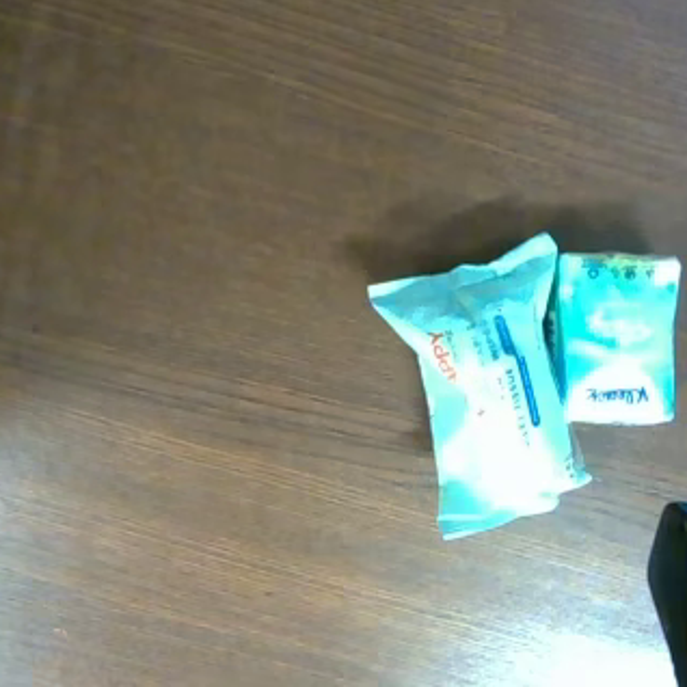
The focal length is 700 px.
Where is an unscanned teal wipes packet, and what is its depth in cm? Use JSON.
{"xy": [465, 316], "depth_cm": 30.9}
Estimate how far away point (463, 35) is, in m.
0.329
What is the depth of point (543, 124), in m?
0.332
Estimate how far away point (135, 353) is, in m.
0.350
